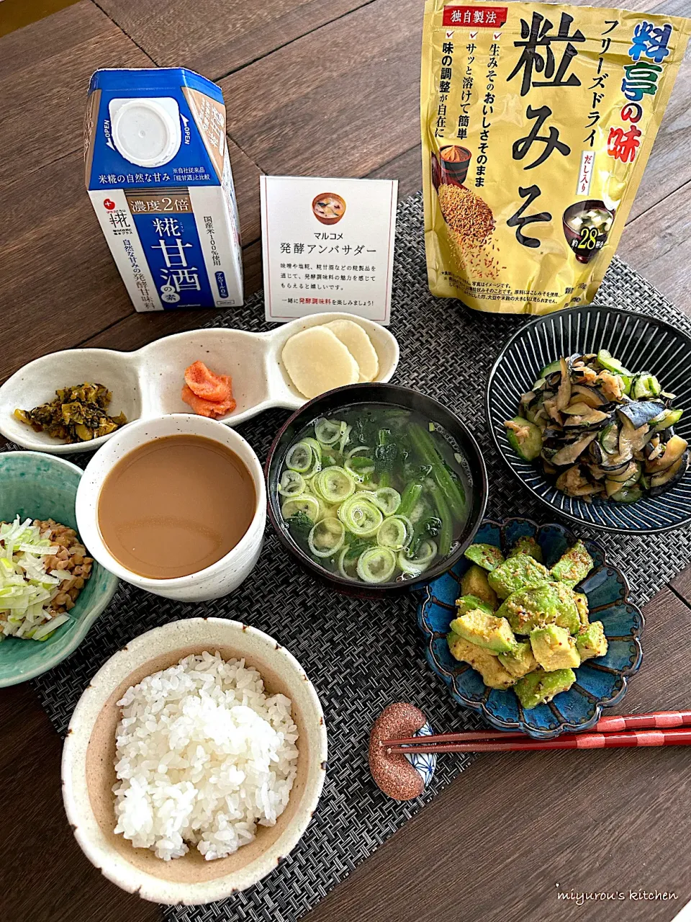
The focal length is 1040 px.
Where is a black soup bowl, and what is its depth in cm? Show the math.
Position in the image: (395, 402)
Edge pixels: (270, 451), (486, 498)
Span in pixels = √((486 - 270)² + (498 - 451)²) = 221 px
Real span ≈ 11.8 cm
Depth = focal length × real span / span in pixels = 1040 × 11.8 / 221 = 55.5 cm
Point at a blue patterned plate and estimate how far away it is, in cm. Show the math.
Position in the image: (589, 675)
Edge pixels: (417, 609), (638, 664)
Span in pixels = √((638 - 417)² + (664 - 609)²) = 228 px
Real span ≈ 12.0 cm
Depth = focal length × real span / span in pixels = 1040 × 12.0 / 228 = 54.7 cm
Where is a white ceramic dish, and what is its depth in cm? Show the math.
Position in the image: (101, 764)
Edge pixels: (134, 892), (239, 623)
Span in pixels = √((239 - 134)² + (892 - 623)²) = 289 px
Real span ≈ 13.7 cm
Depth = focal length × real span / span in pixels = 1040 × 13.7 / 289 = 49.3 cm
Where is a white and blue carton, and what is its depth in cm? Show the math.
Position in the image: (165, 187)
Edge pixels: (137, 71), (193, 307)
Span in pixels = √((193 - 137)² + (307 - 71)²) = 243 px
Real span ≈ 13.6 cm
Depth = focal length × real span / span in pixels = 1040 × 13.6 / 243 = 58.2 cm
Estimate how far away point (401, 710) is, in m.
0.557
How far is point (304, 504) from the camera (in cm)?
55.8
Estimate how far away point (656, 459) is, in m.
0.573
